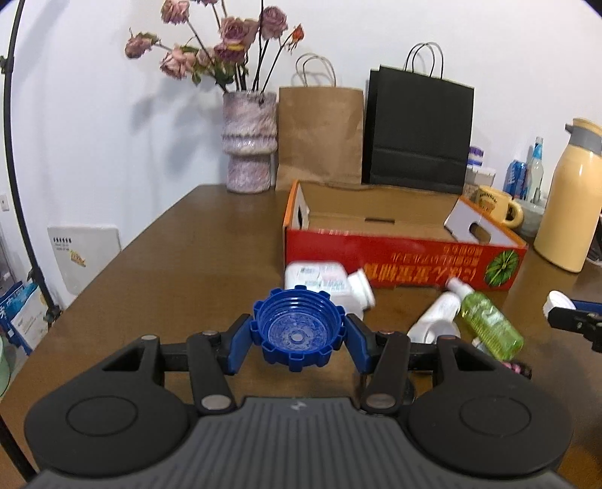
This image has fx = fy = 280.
Seen from the camera, point x=153, y=132 lies at a depth of 68.2 cm.
A string stretched from point x=153, y=132 to point x=142, y=354 would measure 80.0 cm.
distance from point x=482, y=207 to point x=322, y=475 is roughly 71.8 cm
